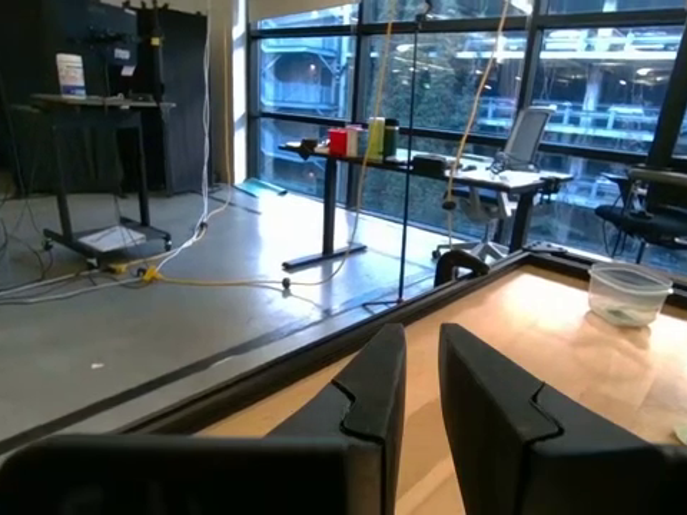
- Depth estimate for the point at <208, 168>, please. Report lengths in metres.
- 4.728 metres.
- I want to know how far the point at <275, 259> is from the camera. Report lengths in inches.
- 121.5 inches.
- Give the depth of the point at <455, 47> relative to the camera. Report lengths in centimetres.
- 338.1 centimetres.
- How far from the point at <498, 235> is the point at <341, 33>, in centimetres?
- 222.6 centimetres.
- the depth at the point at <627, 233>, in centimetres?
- 258.7 centimetres.
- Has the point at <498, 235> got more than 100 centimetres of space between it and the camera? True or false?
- True.
